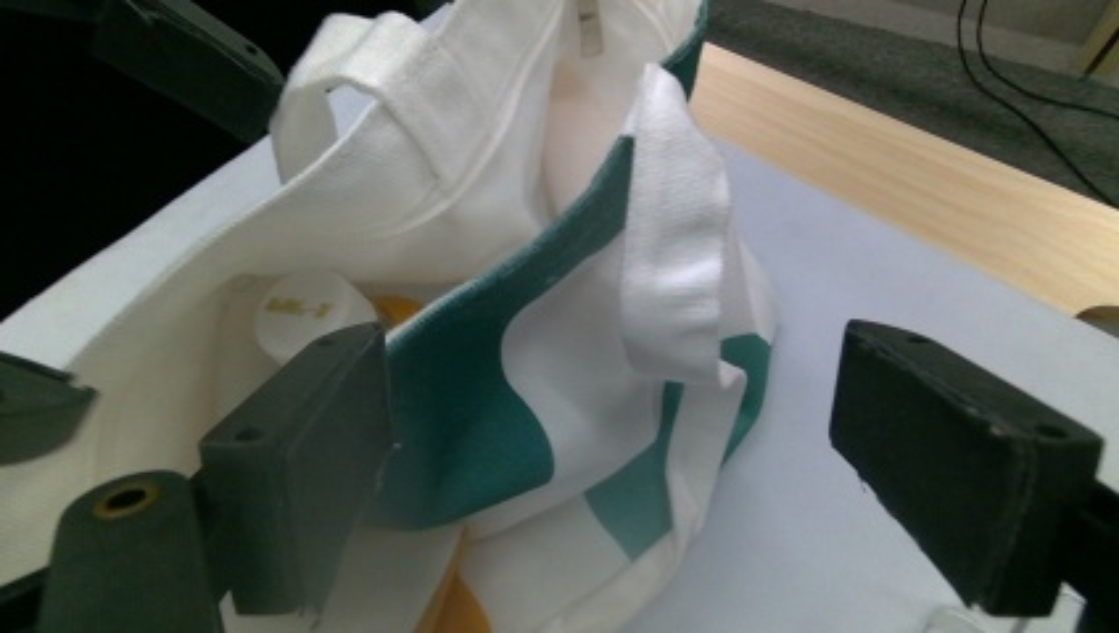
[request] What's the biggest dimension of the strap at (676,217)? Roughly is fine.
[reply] Approx. 7 centimetres
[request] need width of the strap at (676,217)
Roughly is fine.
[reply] Approx. 2 centimetres
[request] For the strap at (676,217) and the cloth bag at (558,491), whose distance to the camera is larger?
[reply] The cloth bag
